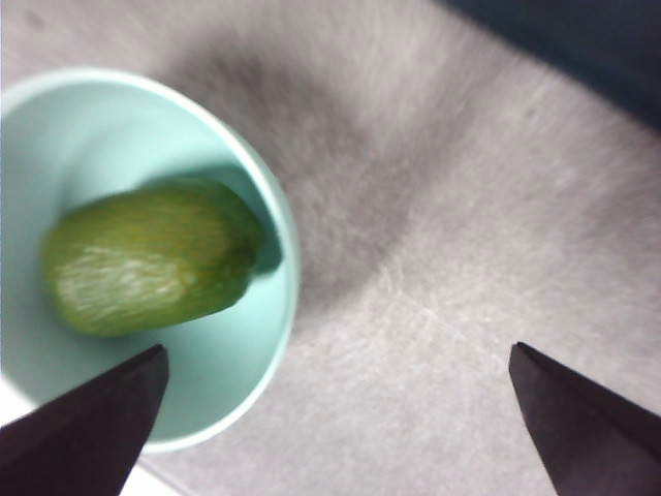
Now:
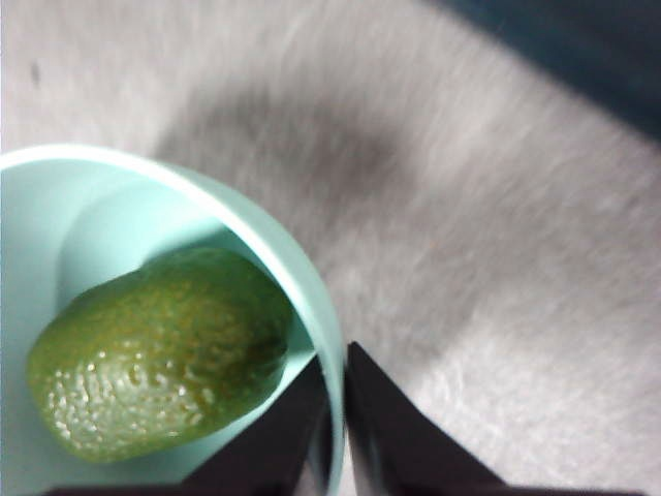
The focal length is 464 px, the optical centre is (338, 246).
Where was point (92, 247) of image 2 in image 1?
[85, 161]
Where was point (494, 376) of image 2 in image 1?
[428, 267]
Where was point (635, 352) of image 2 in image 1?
[538, 238]
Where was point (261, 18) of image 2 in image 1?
out of view
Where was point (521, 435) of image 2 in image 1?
[451, 317]
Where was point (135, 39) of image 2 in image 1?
out of view
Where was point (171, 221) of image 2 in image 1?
[154, 138]
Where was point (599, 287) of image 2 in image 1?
[507, 185]
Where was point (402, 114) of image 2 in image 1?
[346, 45]
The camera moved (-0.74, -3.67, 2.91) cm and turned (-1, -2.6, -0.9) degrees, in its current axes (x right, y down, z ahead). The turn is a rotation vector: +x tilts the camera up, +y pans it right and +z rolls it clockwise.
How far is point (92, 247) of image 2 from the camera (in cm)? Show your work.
Match in image 1: (85, 161)
Lens distortion: small
Without the rotation = (85, 161) rotated by (1, 2.6, 0.9) degrees = (112, 151)
Disparity in y = 151 - 247 = -96 px
Pixels from centre = 151 - 246 = -95 px
Depth = (focal length × move down - pixels from centre × move ahead) / disparity = (464 × (-3.67) - (-95) × 2.91) / (-96) = (-1702.88 - (-276.45)) / (-96) = -1426.43 / (-96) = 14.9 cm
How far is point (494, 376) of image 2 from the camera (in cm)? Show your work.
Match in image 1: (428, 267)
Lens distortion: small
Without the rotation = (428, 267) rotated by (1, 2.6, 0.9) degrees = (450, 261)
Disparity in y = 261 - 376 = -115 px
Pixels from centre = 261 - 246 = 15 px
Depth = (focal length × move down - pixels from centre × move ahead) / disparity = (464 × (-3.67) - 15 × 2.91) / (-115) = (-1702.88 - 43.65) / (-115) = -1746.53 / (-115) = 15.2 cm
